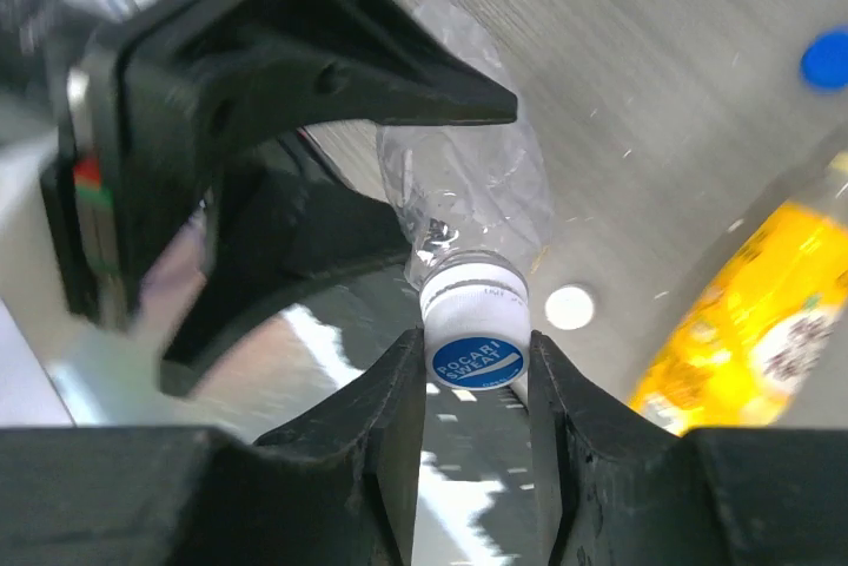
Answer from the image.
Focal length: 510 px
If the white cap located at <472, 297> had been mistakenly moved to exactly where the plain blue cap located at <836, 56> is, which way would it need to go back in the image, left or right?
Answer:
Left
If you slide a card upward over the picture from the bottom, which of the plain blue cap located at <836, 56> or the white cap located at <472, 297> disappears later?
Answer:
The plain blue cap
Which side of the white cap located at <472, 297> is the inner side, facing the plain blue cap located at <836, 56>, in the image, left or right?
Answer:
Right
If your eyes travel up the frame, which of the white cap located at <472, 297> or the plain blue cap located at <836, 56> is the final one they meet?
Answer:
The plain blue cap
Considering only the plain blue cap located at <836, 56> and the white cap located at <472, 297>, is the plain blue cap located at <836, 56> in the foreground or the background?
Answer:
The background
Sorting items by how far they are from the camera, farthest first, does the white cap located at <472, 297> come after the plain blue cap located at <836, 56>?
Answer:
Yes
